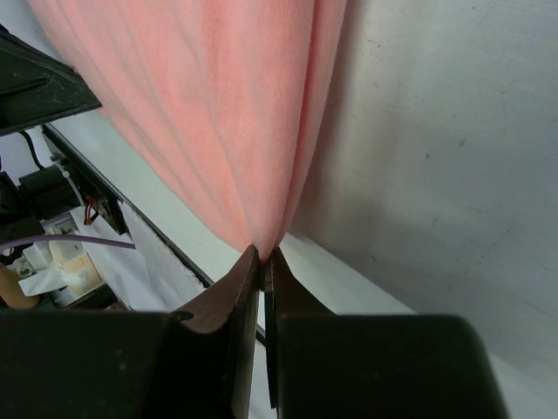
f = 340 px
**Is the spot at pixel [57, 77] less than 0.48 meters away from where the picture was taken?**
yes

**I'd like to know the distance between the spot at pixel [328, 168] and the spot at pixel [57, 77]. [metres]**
0.207

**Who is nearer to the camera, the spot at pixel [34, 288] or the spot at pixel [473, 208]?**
spot at pixel [473, 208]

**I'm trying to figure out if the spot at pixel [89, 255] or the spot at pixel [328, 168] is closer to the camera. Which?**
spot at pixel [328, 168]

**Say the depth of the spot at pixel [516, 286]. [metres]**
0.096

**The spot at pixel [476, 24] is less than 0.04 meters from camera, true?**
no

